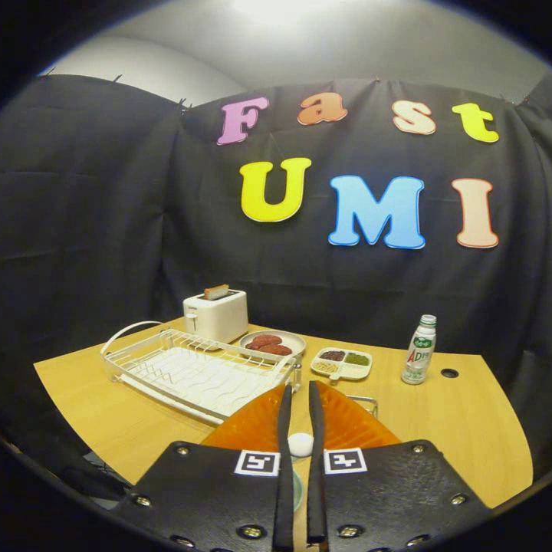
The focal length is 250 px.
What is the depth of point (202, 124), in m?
0.93
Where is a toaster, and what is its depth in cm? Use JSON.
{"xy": [215, 314], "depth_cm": 68.1}
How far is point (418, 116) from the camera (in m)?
0.70
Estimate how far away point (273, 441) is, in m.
0.07
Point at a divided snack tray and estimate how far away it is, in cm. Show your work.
Pixel: (343, 363)
Edge pixels: (311, 361), (371, 368)
Size in the image = sqrt((371 - 311)^2 + (368 - 361)^2) = 60 px
Real size: about 15.9 cm
Distance from the camera = focal length * real size / size in the image = 250 * 15.9 / 60 = 66.2 cm
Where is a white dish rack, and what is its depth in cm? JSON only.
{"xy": [190, 372], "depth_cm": 53.6}
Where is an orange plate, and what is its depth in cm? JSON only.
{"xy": [257, 426], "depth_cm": 8.3}
